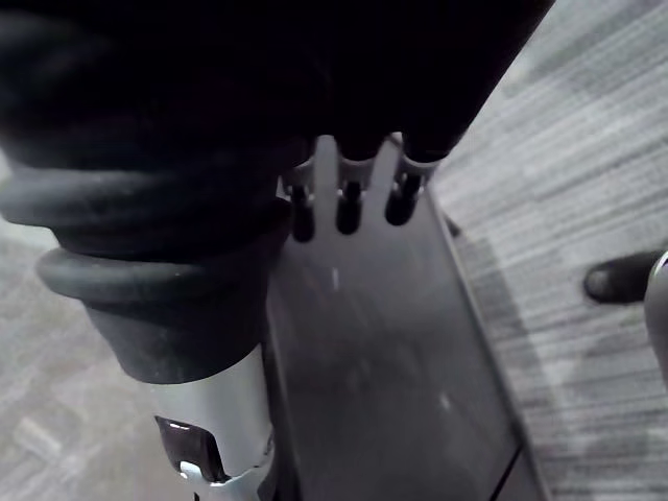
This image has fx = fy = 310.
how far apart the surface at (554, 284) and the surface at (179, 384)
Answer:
57.4 cm
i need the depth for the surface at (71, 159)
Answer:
7.0 cm
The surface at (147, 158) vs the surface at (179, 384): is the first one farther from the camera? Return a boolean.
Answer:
false
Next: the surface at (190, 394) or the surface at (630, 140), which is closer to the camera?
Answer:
the surface at (190, 394)
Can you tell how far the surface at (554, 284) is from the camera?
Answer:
50.4 cm
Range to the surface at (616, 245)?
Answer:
45.8 cm
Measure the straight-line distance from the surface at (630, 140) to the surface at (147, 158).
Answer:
64.1 cm
